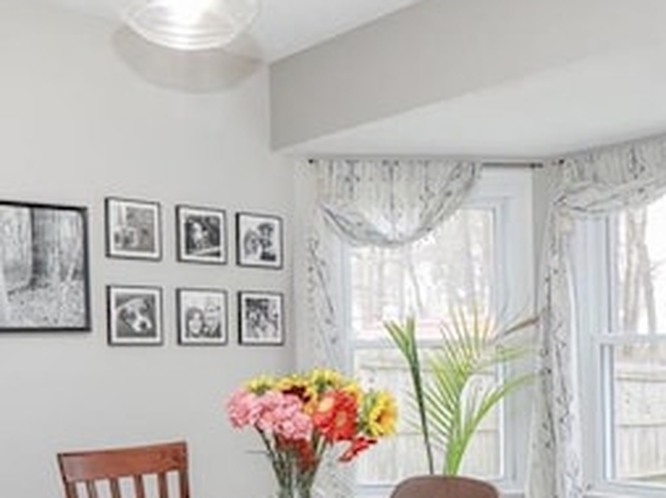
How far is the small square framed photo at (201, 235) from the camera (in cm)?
347.7
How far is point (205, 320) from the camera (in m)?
3.484
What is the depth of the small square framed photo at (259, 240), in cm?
367.4
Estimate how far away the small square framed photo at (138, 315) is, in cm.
326.8
